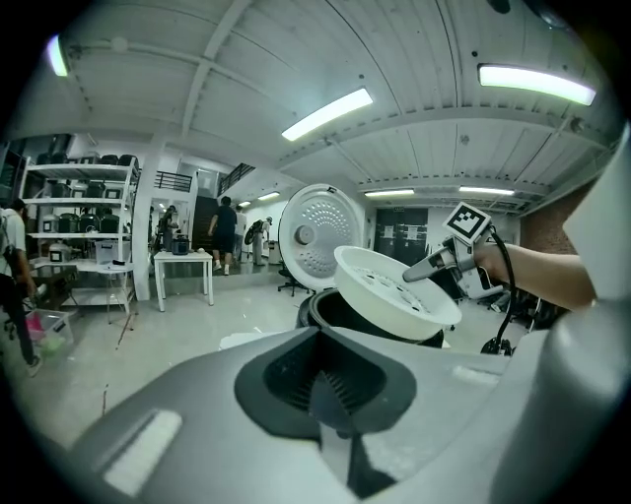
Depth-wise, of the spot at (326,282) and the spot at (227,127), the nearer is the spot at (326,282).
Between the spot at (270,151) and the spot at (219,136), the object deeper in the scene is the spot at (270,151).
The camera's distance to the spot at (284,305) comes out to 2.38 m.
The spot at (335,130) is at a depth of 1.93 m.
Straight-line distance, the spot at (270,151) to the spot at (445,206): 4.90 m.
